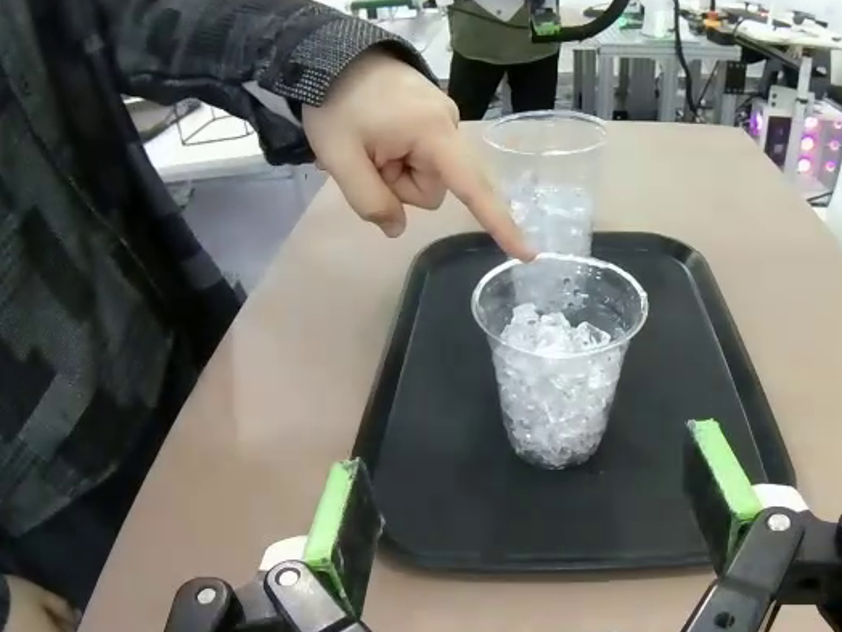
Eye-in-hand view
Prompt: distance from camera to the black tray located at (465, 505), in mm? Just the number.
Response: 319

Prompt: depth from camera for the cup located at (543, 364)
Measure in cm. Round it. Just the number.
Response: 28

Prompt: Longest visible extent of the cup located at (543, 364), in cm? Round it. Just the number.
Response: 12

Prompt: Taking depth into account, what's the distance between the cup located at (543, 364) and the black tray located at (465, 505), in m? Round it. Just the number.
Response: 0.11

